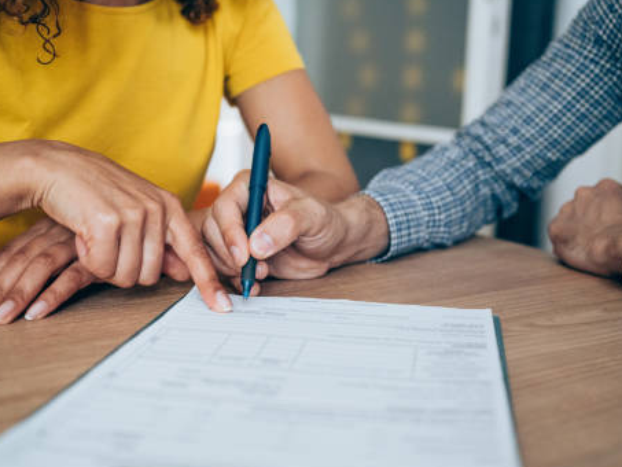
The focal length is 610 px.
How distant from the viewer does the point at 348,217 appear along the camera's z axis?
0.81 m

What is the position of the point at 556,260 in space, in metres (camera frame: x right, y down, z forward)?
(0.34, 0.04, 0.83)

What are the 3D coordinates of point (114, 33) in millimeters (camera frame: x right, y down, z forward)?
(-305, -311, 941)

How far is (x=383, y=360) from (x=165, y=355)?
0.17 metres

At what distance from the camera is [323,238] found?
2.41 ft

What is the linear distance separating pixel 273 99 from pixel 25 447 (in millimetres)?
824

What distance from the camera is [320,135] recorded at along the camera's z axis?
1077 millimetres

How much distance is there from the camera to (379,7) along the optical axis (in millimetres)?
2376

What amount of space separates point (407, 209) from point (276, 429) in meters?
0.54

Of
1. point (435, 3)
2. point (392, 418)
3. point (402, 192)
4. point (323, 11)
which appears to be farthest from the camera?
point (323, 11)

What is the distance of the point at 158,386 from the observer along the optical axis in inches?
16.6

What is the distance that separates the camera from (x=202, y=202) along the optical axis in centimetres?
216

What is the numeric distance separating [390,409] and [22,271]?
42 centimetres

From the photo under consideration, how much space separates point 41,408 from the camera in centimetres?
39

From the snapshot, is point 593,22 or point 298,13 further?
point 298,13

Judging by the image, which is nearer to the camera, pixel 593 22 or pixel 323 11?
pixel 593 22

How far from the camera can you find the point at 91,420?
0.37m

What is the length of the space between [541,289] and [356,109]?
1.97 m

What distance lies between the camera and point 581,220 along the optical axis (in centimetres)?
83

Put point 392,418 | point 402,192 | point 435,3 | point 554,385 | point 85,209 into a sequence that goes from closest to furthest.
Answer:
1. point 392,418
2. point 554,385
3. point 85,209
4. point 402,192
5. point 435,3

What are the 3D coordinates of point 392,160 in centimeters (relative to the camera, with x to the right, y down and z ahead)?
(32, -29, 242)

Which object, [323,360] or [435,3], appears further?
[435,3]

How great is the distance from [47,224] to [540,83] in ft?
2.64
